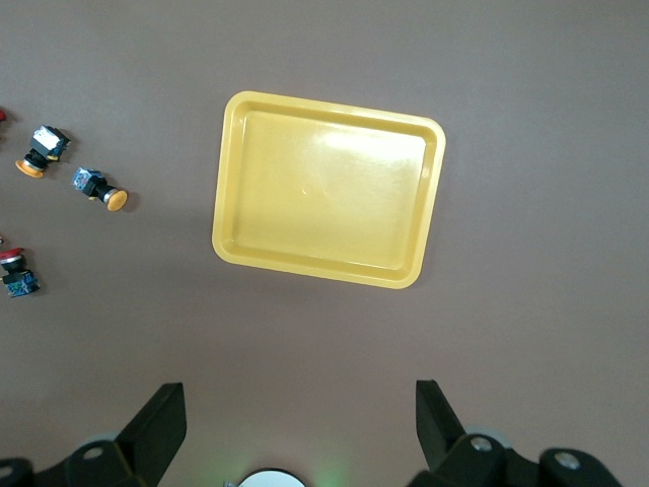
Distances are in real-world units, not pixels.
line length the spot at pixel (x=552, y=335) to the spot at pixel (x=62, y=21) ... 93 centimetres.
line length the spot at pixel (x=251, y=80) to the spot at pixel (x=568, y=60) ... 47 centimetres.
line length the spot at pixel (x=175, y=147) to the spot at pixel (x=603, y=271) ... 71 centimetres.
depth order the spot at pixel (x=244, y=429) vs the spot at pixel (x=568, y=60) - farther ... The spot at pixel (x=244, y=429).
